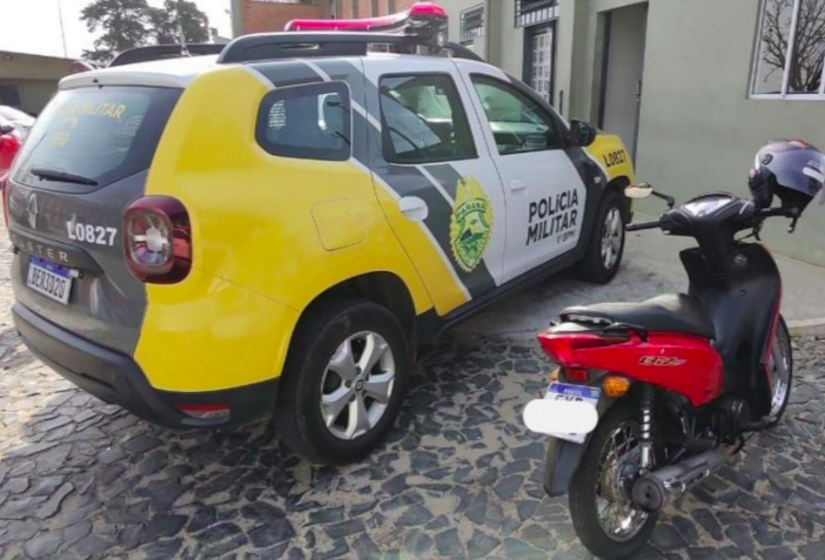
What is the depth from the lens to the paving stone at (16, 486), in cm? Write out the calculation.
Opposite edges: (0, 487), (29, 483)
True size across the line of sight ~ 13.4 cm
Size in the image = sqrt((29 - 0)**2 + (487 - 483)**2) = 29 px
Focal length ~ 640 px
Distance from the camera = focal length * true size / size in the image = 640 * 13.4 / 29 = 295.7 cm
